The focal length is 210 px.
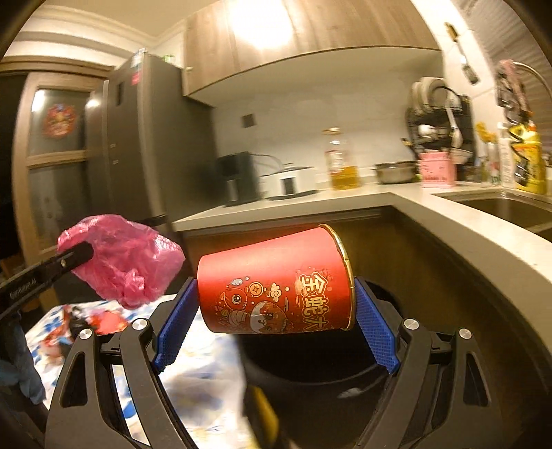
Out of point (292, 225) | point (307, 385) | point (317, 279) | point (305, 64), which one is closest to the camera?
point (317, 279)

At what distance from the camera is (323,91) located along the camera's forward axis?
1.16 metres

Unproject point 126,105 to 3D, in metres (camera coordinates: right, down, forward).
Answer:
(-0.770, -0.628, 0.776)

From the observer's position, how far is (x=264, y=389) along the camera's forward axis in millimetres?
180

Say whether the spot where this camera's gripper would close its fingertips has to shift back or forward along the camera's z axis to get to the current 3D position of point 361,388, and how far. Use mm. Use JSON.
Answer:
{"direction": "forward", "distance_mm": 24}

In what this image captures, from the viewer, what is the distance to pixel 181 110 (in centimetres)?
105.7

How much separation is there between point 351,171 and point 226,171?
2.308ft

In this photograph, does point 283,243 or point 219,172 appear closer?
point 283,243

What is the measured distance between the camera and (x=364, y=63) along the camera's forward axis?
0.89 meters

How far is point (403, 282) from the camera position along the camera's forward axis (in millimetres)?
662

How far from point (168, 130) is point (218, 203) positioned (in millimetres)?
600

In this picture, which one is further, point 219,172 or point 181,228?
point 219,172

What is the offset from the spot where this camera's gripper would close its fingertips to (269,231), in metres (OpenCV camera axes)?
(-0.022, -0.015, 0.749)

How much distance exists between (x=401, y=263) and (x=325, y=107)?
1026 millimetres

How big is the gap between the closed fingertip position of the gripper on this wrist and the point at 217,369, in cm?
24.0

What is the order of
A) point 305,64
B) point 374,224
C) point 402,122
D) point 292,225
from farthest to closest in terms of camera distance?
point 402,122
point 305,64
point 292,225
point 374,224

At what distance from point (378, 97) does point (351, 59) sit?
333 mm

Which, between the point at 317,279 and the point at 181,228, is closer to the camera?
the point at 317,279

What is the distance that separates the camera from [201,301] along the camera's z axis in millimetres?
104

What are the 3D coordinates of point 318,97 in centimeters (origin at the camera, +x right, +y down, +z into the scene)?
(28.1, -82.7, 117.9)

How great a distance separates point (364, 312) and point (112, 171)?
128.1 centimetres

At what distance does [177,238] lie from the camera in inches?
39.61

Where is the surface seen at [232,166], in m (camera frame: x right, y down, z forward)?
(-0.251, -0.349, 1.204)

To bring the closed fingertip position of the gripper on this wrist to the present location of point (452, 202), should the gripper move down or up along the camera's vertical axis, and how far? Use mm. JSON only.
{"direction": "up", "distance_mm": 93}

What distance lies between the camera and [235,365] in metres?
0.27

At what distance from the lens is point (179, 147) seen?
105.6 cm

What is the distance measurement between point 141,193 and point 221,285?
98.8 cm
